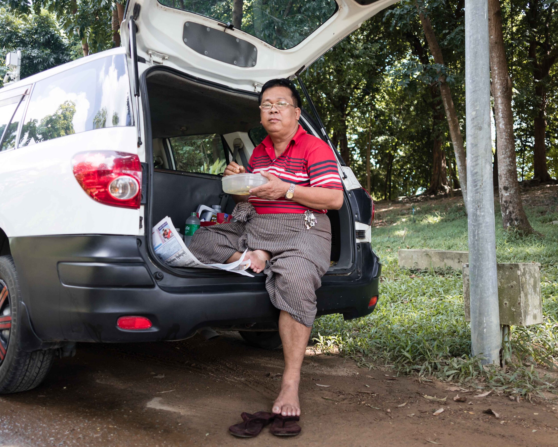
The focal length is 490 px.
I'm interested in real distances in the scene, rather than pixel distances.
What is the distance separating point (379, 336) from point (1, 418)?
2.44 metres

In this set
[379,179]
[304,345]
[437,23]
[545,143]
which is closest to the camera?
[304,345]

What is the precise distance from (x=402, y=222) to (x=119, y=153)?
11.2 meters

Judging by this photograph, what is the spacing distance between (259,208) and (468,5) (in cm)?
173

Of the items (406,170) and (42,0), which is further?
(406,170)

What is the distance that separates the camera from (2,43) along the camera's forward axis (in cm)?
1691

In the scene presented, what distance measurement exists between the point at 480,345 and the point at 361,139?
18.8 m

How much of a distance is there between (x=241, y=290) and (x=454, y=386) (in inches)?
56.1

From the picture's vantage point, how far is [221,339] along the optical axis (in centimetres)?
393

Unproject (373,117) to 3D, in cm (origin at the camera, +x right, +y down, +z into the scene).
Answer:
(347, -391, 1788)

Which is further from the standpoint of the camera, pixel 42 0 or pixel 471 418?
pixel 42 0

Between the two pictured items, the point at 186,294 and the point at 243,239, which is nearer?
the point at 186,294

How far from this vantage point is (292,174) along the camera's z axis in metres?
2.70

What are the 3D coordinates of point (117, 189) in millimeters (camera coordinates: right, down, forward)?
(-698, -147, 2104)

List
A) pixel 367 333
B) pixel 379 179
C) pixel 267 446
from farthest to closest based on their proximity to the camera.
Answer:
pixel 379 179 > pixel 367 333 > pixel 267 446

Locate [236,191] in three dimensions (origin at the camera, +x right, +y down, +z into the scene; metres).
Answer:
(-0.23, -0.17, 2.61)

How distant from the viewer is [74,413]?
236 centimetres

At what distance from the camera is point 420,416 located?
238 centimetres

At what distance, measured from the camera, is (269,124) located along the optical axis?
2.79 m

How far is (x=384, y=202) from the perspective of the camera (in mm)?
17969

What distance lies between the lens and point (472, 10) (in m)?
2.86

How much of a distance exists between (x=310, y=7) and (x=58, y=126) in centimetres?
162

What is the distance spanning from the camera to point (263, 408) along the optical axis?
97.1 inches
